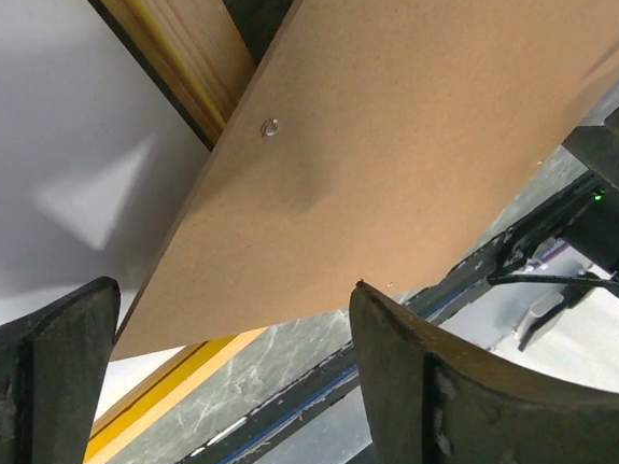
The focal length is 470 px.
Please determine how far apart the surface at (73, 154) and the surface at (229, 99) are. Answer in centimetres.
4.5
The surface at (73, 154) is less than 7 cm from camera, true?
Nope
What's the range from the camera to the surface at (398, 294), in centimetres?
37.5
